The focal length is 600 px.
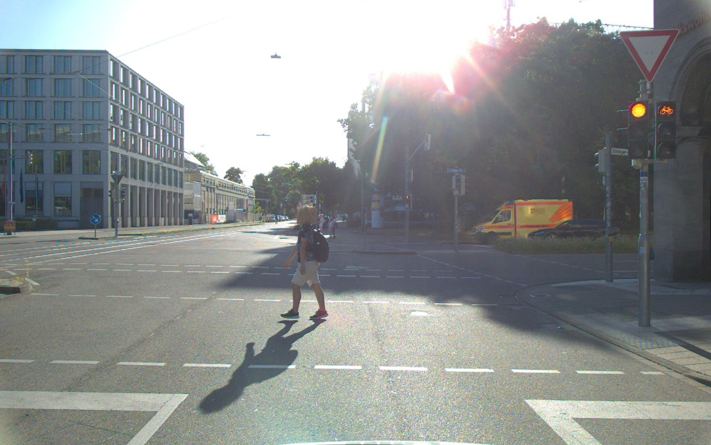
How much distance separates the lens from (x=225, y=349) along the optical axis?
7.20 m

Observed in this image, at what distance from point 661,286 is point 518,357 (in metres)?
7.55

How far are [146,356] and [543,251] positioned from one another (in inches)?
799

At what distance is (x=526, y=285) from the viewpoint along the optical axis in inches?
574

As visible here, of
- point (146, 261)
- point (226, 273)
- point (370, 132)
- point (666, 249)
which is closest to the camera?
point (666, 249)

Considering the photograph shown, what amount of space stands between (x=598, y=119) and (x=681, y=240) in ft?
126

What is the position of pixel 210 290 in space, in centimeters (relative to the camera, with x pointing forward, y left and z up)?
(1266, 320, -144)

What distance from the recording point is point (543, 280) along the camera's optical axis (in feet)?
52.4

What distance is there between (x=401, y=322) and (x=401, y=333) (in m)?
0.85

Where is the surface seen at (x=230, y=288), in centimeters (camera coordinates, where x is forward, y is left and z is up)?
(1306, 285, -145)

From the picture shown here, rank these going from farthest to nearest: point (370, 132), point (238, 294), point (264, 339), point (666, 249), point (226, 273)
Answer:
1. point (370, 132)
2. point (226, 273)
3. point (666, 249)
4. point (238, 294)
5. point (264, 339)

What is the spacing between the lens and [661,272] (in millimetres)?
14507

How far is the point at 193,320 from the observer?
9.03 m

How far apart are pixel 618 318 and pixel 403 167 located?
36281 mm

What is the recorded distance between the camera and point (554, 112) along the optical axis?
4242 cm

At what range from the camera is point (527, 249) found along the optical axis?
2475 cm

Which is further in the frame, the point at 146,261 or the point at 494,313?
the point at 146,261

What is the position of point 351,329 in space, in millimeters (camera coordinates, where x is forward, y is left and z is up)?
(8619, 138, -1522)

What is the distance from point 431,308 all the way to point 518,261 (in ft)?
37.1

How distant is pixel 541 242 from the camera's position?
25167 mm

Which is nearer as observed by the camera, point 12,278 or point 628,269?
point 12,278

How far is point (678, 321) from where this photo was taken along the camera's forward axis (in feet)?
29.5

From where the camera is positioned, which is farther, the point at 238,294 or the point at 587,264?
the point at 587,264
